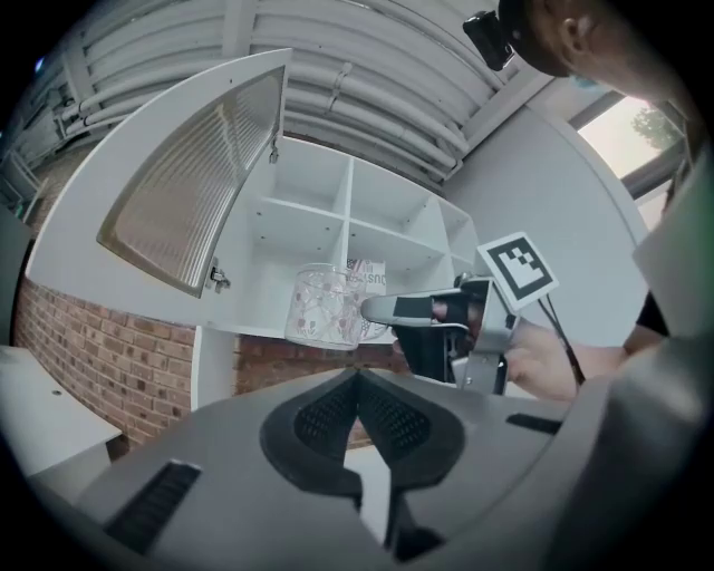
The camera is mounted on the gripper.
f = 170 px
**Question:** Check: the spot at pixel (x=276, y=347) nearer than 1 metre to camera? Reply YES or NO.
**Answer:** YES

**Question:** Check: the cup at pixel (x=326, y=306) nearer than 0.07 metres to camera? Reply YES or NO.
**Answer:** NO

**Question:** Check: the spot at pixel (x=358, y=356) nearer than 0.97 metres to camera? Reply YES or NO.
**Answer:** YES

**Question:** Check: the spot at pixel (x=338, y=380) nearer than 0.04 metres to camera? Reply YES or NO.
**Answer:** NO

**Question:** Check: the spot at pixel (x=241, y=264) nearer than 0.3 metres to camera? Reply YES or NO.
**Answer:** NO

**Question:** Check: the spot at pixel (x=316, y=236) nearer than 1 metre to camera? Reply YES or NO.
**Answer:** YES

